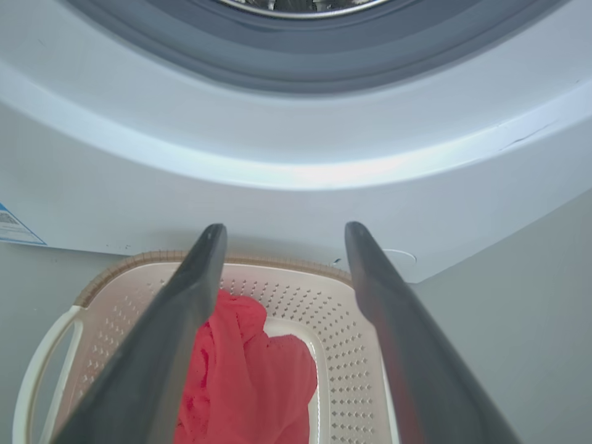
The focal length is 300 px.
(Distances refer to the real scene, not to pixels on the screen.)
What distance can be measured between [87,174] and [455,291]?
55.8 centimetres

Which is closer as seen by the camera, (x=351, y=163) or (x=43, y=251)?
(x=351, y=163)

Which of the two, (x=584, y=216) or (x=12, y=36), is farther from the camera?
(x=584, y=216)

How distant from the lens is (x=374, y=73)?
189 millimetres

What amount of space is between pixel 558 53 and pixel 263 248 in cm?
30.6

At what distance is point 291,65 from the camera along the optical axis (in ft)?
0.617

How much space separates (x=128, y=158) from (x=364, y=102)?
18.4 centimetres

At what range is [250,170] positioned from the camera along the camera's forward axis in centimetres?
25.9

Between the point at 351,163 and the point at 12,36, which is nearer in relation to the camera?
the point at 12,36

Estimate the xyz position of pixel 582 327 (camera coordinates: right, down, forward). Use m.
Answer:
(0.531, 0.196, 0.553)

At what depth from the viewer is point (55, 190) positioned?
27.2cm

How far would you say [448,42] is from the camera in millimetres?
170

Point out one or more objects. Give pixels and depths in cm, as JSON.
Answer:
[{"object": "clothes", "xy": [256, 377], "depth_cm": 28.0}, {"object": "basket", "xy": [343, 345], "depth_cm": 37.3}]

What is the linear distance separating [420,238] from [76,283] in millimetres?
440

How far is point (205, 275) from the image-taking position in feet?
0.294

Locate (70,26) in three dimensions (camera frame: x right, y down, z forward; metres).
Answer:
(-0.132, -0.114, 0.167)

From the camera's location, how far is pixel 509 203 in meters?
0.280

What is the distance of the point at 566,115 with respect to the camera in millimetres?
194
